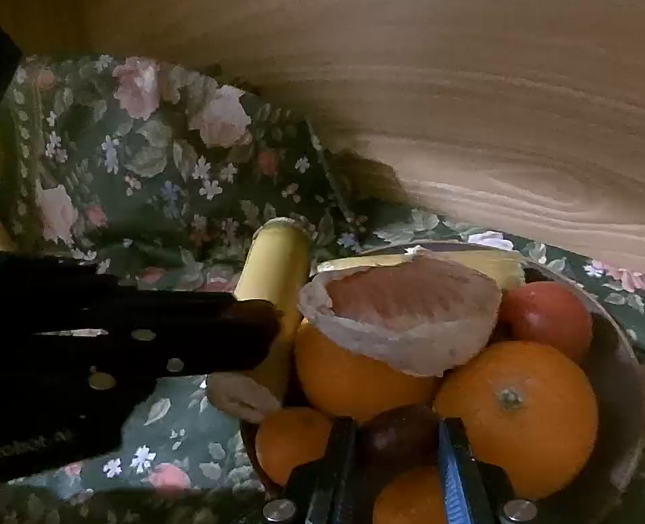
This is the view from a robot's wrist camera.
> Between the red fruit seen at (548, 316) and the brown plate seen at (627, 424), how far is it? (Unit: mm) No need to be exact.
About 62 mm.
> Compare the pomelo segment seen at (407, 316) with the red fruit seen at (548, 316): which one is closer to the camera?
The pomelo segment.
> How far apart are the spot at pixel (530, 371) and the pomelo segment seen at (407, 316) in real space, point to point? (Unit: mm) No need to be exact.
About 51 mm.
> Which one is closer to the lens, the spot at pixel (187, 259) or the brown plate seen at (627, 424), in this image?
The brown plate seen at (627, 424).
> Range to the spot at pixel (530, 371)? (Unit: mm) No need to be exact.
About 127 mm.
> What's the distance from my viewpoint to the spot at pixel (492, 13)? (Unit: mm) No need to be exact.
About 209 mm.
